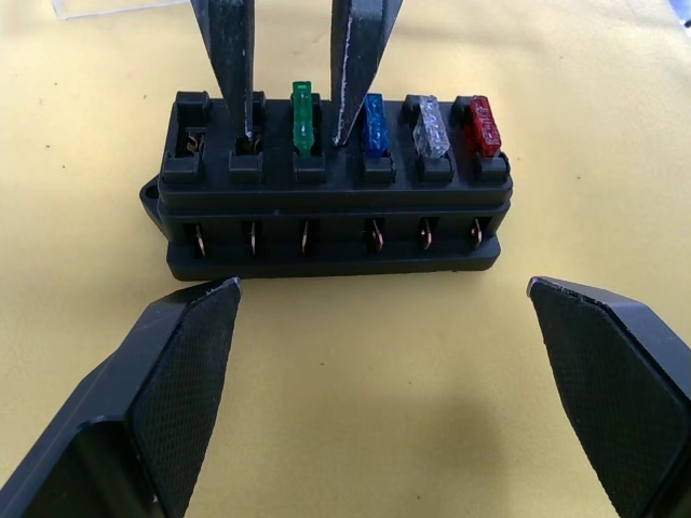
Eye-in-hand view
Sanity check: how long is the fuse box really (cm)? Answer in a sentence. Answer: The estimate for the length of the fuse box is 10 cm.
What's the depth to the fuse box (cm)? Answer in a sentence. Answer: From the lens, the fuse box is about 11 cm away.
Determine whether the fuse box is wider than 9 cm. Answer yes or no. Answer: No.
